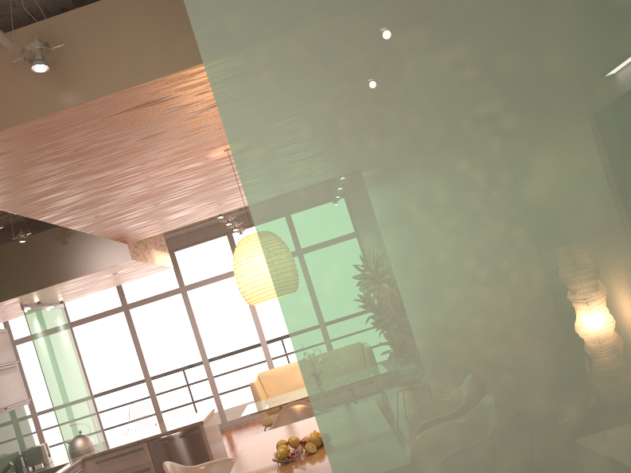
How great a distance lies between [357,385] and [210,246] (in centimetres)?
995

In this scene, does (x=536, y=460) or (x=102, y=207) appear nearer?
(x=536, y=460)

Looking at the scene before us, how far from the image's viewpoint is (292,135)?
76.4 inches

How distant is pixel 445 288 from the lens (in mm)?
1908

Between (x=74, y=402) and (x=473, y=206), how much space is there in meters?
7.79

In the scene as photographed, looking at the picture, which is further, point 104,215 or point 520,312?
point 104,215

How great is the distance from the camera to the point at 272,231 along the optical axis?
1.92m

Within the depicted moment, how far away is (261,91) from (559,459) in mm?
1273

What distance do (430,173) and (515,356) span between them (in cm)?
54

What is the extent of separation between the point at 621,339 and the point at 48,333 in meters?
7.84

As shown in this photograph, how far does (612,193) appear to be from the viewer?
1.93 m

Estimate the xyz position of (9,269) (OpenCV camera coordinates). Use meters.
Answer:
(-3.21, 0.35, 7.21)

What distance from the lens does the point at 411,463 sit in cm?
187

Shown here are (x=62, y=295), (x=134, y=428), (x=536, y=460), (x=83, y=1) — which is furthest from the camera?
(x=134, y=428)

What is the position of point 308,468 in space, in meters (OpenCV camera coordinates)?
(-0.04, 1.27, 3.76)

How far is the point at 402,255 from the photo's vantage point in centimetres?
192

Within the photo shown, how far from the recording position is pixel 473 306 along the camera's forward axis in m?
1.90

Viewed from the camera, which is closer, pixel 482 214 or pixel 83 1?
pixel 482 214

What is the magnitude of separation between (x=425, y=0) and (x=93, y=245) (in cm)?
592

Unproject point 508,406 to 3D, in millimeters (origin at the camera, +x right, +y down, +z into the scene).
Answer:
(516, 456, 1882)

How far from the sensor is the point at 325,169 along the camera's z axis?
76.1 inches

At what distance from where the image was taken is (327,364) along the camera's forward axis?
1.89 meters

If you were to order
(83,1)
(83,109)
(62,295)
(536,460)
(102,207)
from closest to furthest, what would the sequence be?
(536,460) < (83,109) < (83,1) < (102,207) < (62,295)
